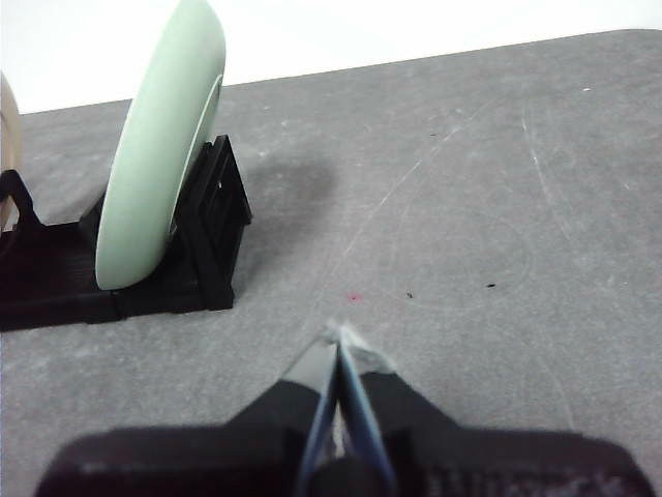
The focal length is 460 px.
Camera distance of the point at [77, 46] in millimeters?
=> 700 millimetres
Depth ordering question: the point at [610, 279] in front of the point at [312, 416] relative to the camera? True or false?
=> False
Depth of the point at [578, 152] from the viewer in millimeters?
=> 420 millimetres
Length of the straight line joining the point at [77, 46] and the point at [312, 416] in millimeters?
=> 801 millimetres
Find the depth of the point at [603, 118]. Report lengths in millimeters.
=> 469 millimetres
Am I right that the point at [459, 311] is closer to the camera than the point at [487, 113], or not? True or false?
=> True
